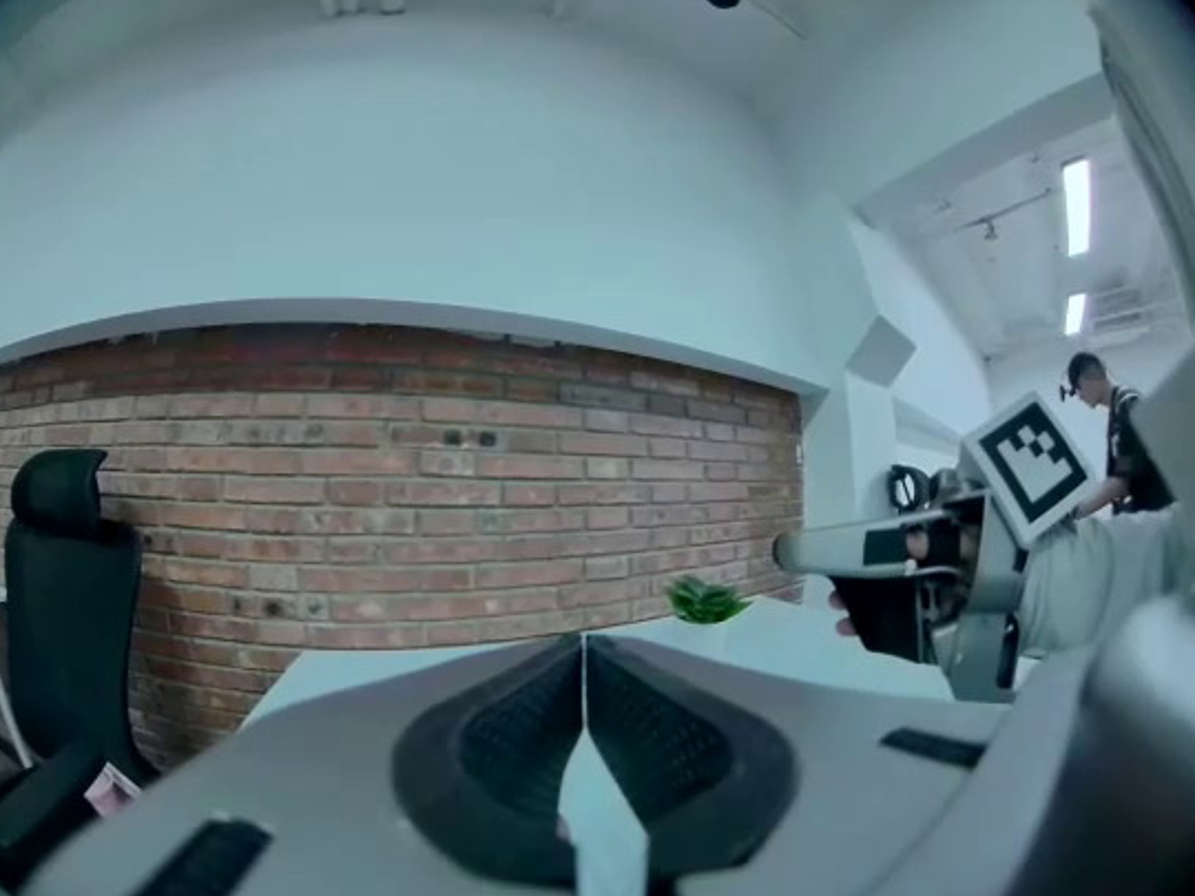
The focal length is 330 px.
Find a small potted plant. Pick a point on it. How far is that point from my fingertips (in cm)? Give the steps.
Where the fingertips would meet: at (609, 627), depth ≈ 11.0 cm
Small potted plant: at (704, 605), depth ≈ 54.3 cm
Forward = object depth - fingertip depth = 54.3 - 11.0 = 43.3 cm
Right of the fingertips ≈ 19.9 cm
Down from the fingertips ≈ 17.6 cm
Straight-line distance = √(forward² + right² + down²) = √(43.3² + 19.9² + 17.6²) = 50.8 cm
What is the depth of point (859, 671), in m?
0.439
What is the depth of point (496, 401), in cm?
69.4
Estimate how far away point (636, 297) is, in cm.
68.1
